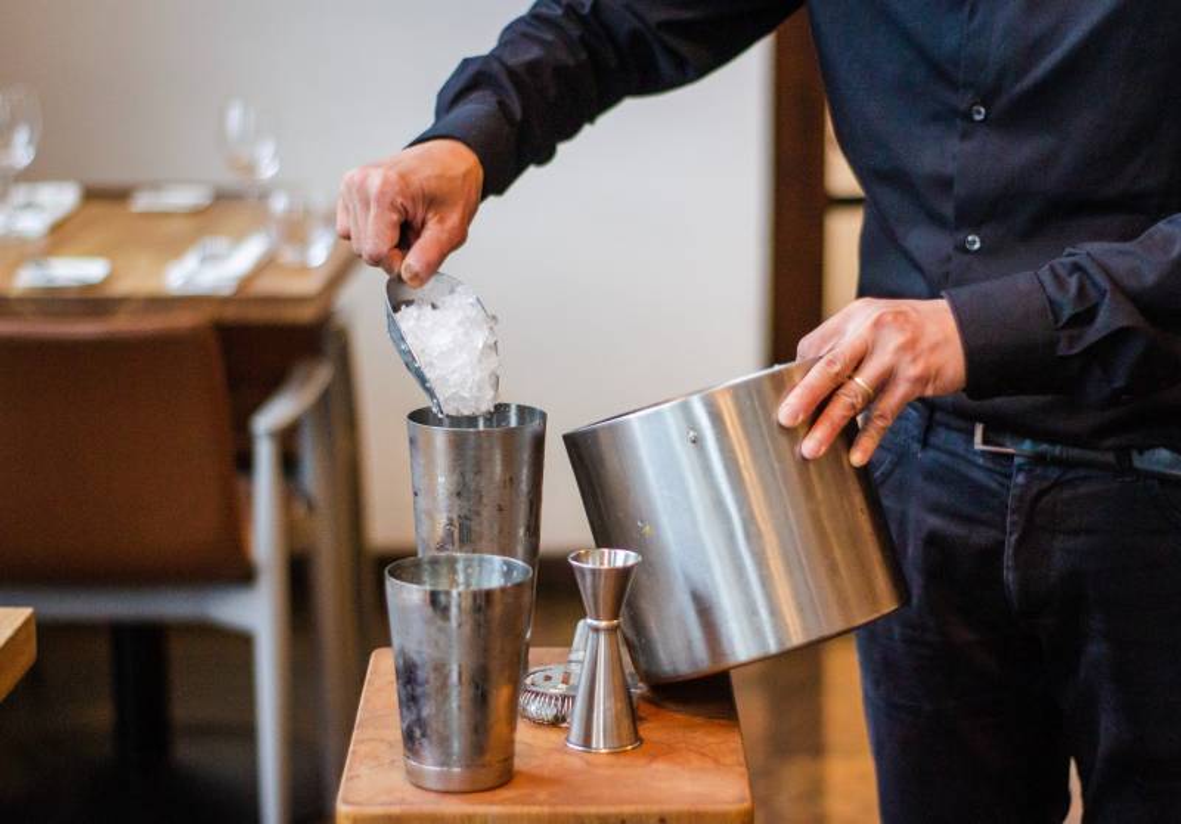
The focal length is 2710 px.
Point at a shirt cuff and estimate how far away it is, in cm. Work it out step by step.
Location: (1006, 335)
Edge pixels: (992, 281), (1019, 393)
Span in the image = sqrt((1019 - 992)**2 + (393 - 281)**2) = 115 px
Physical span ~ 7.7 cm
Depth = focal length * physical span / span in the image = 2710 * 7.7 / 115 = 181.5 cm
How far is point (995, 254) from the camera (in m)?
1.989
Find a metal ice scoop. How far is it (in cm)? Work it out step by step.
Location: (396, 335)
Edge pixels: (427, 281), (434, 412)
Span in the image = sqrt((434 - 427)**2 + (412 - 281)**2) = 131 px
Physical span ~ 8.9 cm
Depth = focal length * physical span / span in the image = 2710 * 8.9 / 131 = 184.1 cm
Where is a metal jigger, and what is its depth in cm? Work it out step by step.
Location: (603, 656)
Edge pixels: (603, 752), (604, 550)
Span in the image = sqrt((604 - 603)**2 + (752 - 550)**2) = 202 px
Physical span ~ 12.8 cm
Depth = focal length * physical span / span in the image = 2710 * 12.8 / 202 = 171.7 cm
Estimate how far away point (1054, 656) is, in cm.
200.4
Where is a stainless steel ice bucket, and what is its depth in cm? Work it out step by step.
Location: (732, 529)
Edge pixels: (579, 428), (868, 620)
Span in the image = sqrt((868 - 579)**2 + (620 - 428)**2) = 347 px
Physical span ~ 21.8 cm
Depth = focal length * physical span / span in the image = 2710 * 21.8 / 347 = 170.3 cm
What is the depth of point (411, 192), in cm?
185.3
